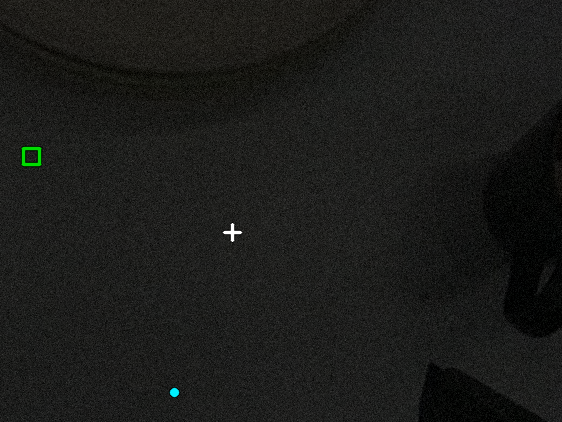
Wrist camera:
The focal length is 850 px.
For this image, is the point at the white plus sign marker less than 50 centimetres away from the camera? yes
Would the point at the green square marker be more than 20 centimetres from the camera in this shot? yes
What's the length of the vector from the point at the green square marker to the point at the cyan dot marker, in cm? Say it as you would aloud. eleven centimetres
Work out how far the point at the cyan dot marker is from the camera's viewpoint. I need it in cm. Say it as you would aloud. thirty-two centimetres
